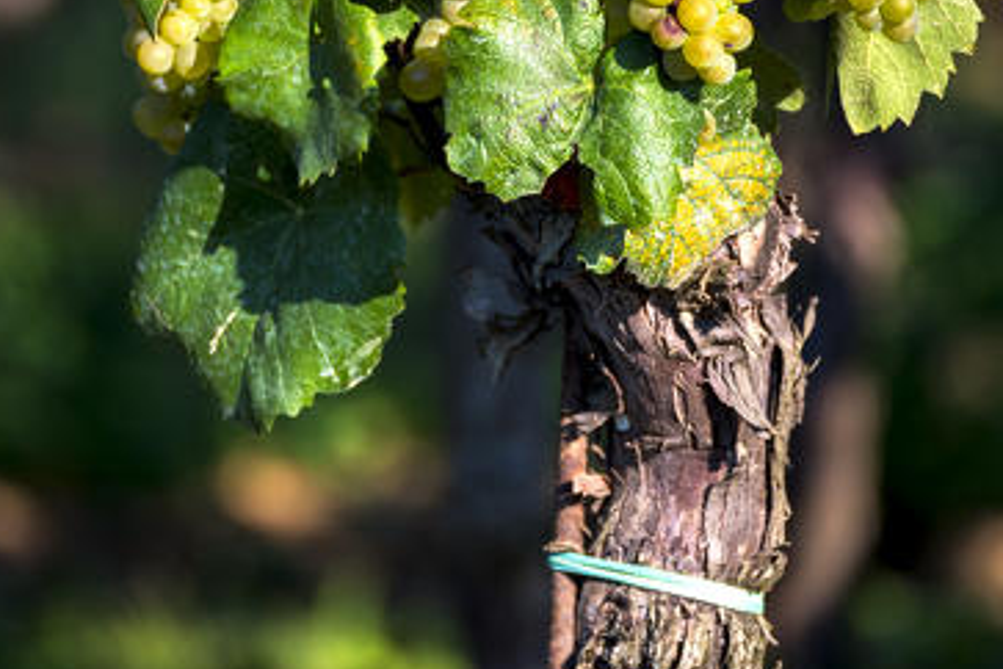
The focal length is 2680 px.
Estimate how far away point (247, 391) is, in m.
1.025
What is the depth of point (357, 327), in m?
1.022
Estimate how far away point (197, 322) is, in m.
1.036
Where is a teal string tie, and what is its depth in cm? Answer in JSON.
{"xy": [658, 581], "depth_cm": 105.7}
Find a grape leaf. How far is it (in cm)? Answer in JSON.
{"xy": [272, 269], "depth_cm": 103.5}
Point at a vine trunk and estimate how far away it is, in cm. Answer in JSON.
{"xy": [658, 653], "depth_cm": 105.4}
